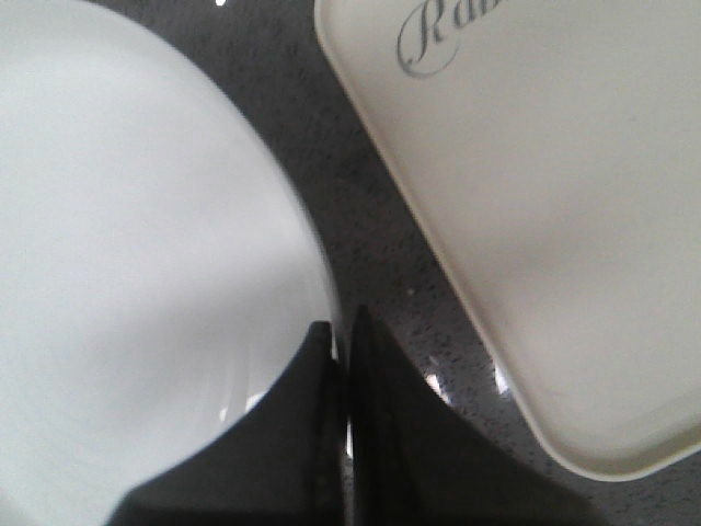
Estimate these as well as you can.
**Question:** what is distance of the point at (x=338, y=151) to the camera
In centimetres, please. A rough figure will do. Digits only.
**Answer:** 26

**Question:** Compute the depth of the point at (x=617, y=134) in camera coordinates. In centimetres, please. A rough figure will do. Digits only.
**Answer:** 24

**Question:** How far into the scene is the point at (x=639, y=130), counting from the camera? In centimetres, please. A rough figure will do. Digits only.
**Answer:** 23

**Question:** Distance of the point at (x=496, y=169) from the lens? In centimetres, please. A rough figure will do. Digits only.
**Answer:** 25

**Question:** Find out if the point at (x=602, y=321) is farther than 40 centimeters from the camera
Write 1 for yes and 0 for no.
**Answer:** 0

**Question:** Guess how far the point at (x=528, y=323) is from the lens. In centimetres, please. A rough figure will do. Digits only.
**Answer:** 24

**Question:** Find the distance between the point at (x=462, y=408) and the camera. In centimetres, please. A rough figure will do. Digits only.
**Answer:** 25

